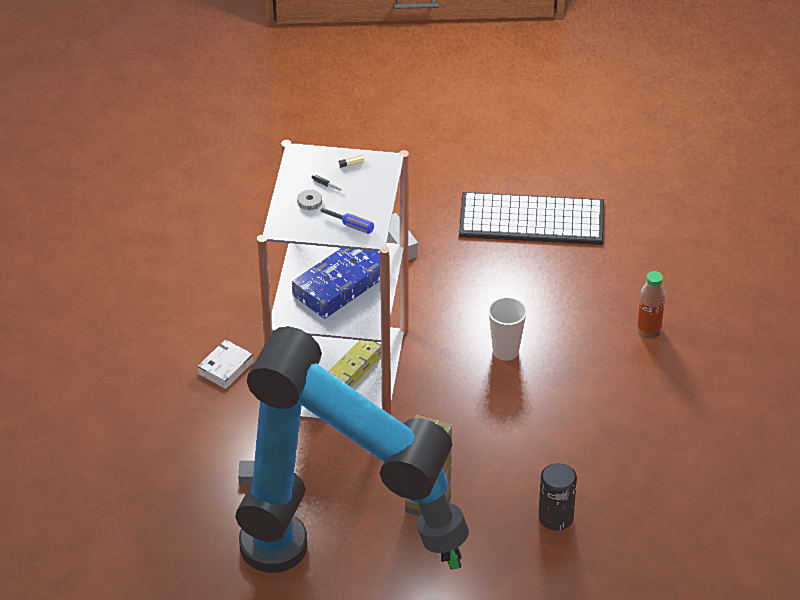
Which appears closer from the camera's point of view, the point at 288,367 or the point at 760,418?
the point at 288,367

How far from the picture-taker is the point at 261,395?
3.798 m

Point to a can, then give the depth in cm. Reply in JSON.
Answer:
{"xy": [557, 496], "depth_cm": 412.8}

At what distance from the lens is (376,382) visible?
4457mm

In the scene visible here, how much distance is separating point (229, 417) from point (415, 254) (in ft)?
1.881

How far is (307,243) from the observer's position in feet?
13.318

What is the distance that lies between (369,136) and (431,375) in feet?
2.385

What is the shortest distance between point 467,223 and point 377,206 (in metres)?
0.664

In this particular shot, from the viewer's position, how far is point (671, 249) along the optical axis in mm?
4727

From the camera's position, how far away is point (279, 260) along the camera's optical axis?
470.8 cm

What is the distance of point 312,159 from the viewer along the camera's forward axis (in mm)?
4213

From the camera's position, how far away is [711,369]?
4487 mm

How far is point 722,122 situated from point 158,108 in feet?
4.109

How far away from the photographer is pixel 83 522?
421.9 centimetres

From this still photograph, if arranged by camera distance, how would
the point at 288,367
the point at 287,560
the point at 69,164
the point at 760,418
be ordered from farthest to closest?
the point at 69,164, the point at 760,418, the point at 287,560, the point at 288,367

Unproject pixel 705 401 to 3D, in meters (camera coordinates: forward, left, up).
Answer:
(4.427, -0.597, -0.198)

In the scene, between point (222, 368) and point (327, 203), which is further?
point (222, 368)

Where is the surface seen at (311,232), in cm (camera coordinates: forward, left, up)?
(407.5, 15.9, 12.1)

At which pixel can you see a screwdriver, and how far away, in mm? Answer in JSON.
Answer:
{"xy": [352, 221], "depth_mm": 4064}
